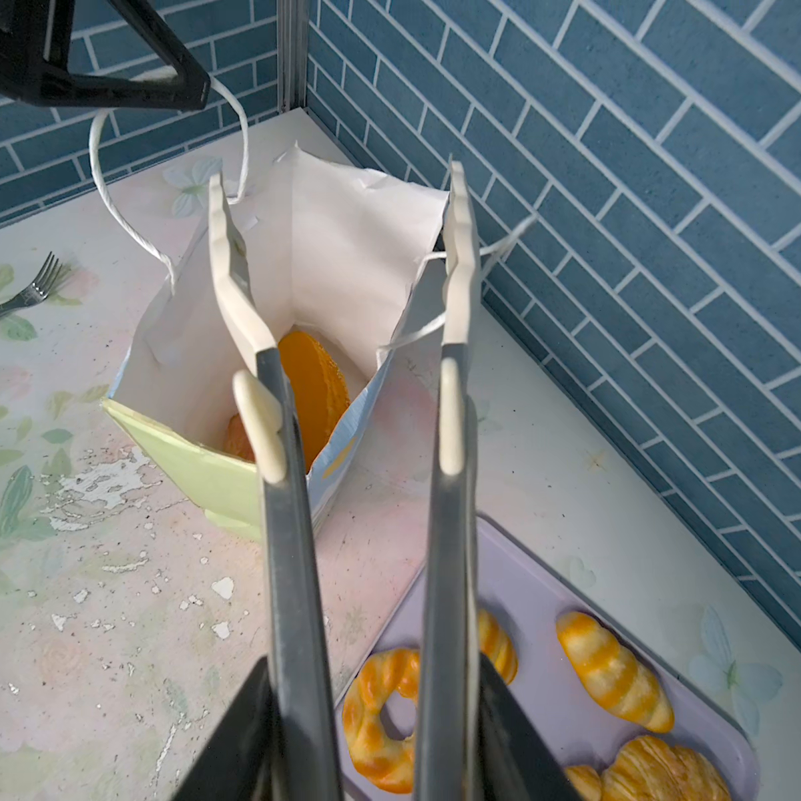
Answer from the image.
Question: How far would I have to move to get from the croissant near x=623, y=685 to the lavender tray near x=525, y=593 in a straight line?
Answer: about 4.4 inches

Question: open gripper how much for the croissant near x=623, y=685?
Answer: about 2.2 inches

